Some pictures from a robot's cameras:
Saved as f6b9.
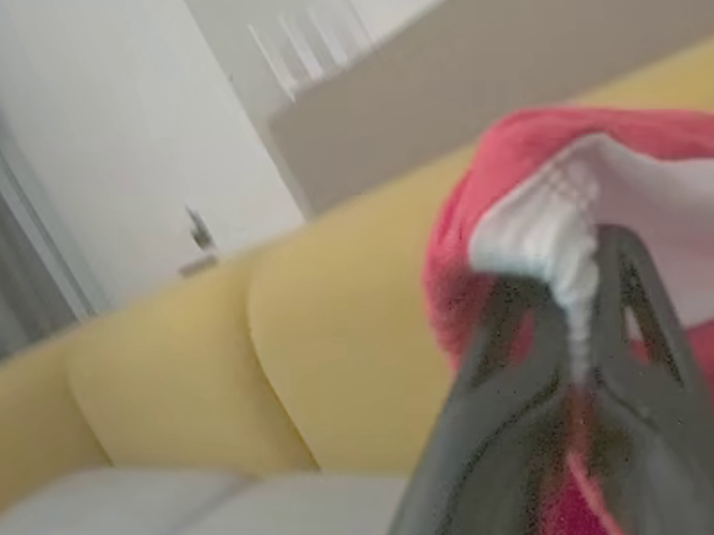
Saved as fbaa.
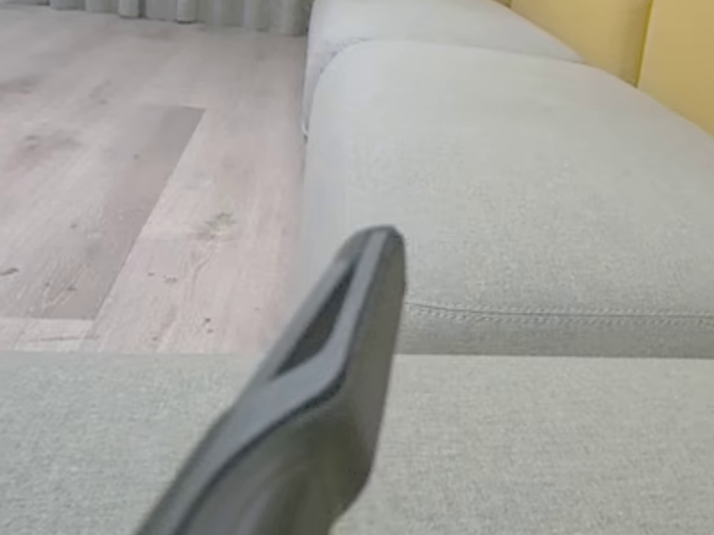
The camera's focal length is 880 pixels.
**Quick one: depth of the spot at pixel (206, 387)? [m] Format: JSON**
{"value_m": 0.44}

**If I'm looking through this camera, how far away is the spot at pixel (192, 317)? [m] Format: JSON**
{"value_m": 1.34}

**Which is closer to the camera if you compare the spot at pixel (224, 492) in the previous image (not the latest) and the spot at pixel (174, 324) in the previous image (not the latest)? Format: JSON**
{"value": "spot at pixel (224, 492) in the previous image (not the latest)"}

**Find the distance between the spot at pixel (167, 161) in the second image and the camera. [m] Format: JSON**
{"value_m": 1.98}

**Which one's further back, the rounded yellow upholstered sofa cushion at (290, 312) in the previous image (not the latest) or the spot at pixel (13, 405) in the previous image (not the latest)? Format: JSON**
{"value": "spot at pixel (13, 405) in the previous image (not the latest)"}

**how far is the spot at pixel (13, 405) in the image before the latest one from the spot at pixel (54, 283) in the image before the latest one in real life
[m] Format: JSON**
{"value_m": 1.12}

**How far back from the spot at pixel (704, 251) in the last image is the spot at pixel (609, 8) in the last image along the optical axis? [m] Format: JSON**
{"value_m": 1.10}

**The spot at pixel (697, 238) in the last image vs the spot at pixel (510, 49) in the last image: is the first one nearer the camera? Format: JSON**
{"value": true}

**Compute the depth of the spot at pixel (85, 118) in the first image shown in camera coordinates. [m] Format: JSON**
{"value_m": 2.56}

